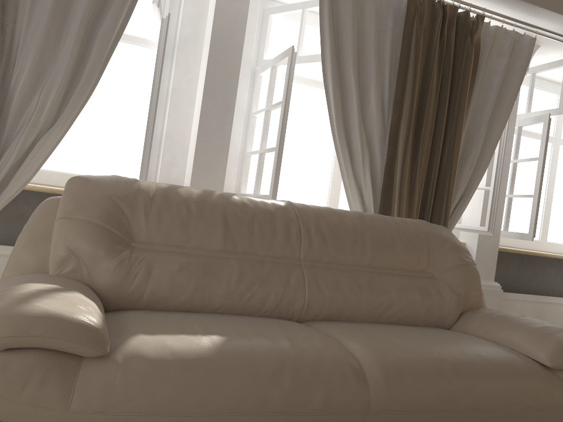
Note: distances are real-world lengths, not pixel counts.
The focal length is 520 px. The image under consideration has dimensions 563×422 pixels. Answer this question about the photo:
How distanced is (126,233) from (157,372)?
0.67 metres

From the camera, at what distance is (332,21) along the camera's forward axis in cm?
287

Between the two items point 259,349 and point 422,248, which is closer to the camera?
point 259,349

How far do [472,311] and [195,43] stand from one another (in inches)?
91.3

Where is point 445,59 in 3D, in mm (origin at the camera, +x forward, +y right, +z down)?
(3090, 979, -902)

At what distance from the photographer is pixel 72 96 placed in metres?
2.43

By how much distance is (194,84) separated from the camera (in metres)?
3.35

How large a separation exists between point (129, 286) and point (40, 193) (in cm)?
166

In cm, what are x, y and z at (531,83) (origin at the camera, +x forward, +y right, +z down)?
(401, 194, -99)

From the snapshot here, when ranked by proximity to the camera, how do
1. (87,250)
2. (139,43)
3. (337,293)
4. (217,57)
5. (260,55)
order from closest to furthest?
(87,250) < (337,293) < (217,57) < (139,43) < (260,55)

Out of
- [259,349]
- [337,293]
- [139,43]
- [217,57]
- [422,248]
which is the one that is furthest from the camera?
[139,43]

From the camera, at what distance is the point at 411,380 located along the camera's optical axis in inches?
60.1

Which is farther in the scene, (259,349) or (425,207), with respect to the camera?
(425,207)

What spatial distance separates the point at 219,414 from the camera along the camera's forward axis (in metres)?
1.30

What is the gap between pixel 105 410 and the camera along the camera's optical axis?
3.94 ft

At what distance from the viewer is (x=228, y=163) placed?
136 inches

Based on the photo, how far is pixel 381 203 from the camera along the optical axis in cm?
297

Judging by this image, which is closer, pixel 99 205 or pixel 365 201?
pixel 99 205

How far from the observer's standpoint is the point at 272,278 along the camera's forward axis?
192cm

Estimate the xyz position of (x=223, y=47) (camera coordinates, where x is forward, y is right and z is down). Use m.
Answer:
(3.03, -0.34, -0.96)

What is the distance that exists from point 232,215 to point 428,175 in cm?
157

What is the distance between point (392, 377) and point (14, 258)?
1291 mm

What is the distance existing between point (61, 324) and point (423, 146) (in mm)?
2382
